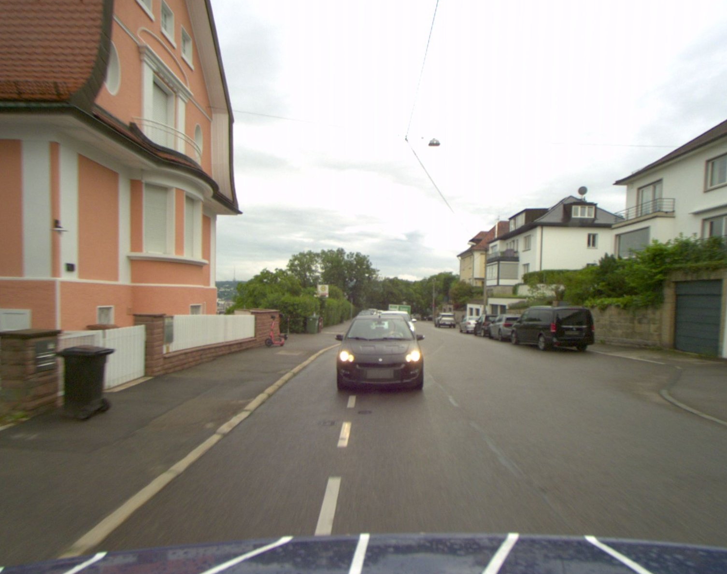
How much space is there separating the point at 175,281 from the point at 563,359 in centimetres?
1330

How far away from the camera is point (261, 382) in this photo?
381 inches

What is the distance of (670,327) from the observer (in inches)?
680

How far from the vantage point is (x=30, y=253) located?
28.4 ft

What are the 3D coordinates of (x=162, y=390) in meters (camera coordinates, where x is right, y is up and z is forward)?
(-3.74, -1.95, 8.09)

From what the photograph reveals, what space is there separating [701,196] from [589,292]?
298 inches

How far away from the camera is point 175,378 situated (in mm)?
9492

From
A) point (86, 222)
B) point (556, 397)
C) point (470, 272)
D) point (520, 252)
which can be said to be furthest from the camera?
point (470, 272)

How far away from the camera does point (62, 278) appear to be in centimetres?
889

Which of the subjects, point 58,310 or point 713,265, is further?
point 713,265

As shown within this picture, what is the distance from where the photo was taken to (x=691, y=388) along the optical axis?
9483mm

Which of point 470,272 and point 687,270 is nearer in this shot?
point 687,270

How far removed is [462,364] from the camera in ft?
45.2

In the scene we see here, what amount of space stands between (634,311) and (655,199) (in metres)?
13.2

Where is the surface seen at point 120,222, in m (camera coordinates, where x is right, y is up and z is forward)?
(-6.00, 1.55, 11.00)

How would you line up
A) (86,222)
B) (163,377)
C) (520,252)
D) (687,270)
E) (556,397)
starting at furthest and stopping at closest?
(520,252), (687,270), (86,222), (163,377), (556,397)

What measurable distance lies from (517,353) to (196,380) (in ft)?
43.6

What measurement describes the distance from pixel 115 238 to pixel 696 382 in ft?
47.6

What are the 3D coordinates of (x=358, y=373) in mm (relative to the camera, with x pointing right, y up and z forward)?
(-99, -1699, 8445)

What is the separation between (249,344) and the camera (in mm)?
15218

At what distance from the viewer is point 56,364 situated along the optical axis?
18.1 feet

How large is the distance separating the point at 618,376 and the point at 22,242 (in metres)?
14.3

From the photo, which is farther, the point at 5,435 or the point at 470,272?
the point at 470,272
